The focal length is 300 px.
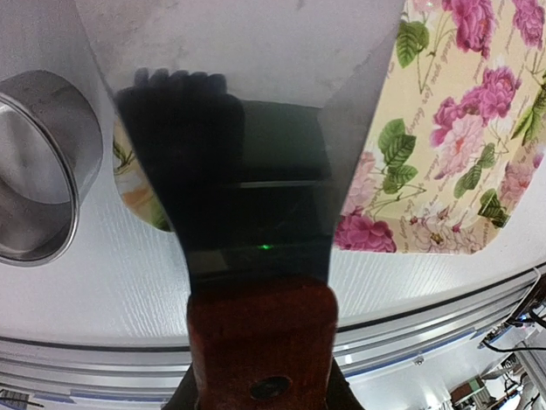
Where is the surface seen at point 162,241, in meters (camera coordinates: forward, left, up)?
(0.123, 0.048, -0.016)

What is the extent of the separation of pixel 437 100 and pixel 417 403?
0.595 m

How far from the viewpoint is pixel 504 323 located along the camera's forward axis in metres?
0.303

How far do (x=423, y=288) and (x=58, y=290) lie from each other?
9.38 inches

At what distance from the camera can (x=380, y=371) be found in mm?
239

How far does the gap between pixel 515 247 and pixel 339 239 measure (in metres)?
0.215

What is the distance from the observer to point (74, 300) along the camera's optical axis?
0.436 feet

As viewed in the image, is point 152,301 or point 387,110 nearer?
point 387,110

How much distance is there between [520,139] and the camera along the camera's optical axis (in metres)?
0.132

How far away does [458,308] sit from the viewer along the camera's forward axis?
0.220 metres

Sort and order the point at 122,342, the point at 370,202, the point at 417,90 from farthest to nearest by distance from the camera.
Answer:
the point at 122,342
the point at 370,202
the point at 417,90

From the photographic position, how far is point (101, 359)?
157 mm

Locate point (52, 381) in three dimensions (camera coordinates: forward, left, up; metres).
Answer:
(0.162, 0.173, -0.141)

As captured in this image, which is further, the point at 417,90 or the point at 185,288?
the point at 185,288

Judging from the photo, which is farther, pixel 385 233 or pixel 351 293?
pixel 351 293

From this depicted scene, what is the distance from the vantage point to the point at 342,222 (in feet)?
0.425

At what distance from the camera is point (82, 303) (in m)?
0.136

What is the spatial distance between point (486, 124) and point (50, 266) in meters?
0.229

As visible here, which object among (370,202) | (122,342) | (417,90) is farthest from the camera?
(122,342)

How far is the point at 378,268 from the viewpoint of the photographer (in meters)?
0.167

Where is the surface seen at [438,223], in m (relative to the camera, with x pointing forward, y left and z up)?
(0.153, -0.094, -0.011)

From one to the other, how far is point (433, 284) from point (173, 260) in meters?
0.184

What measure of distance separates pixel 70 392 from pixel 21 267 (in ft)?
0.454
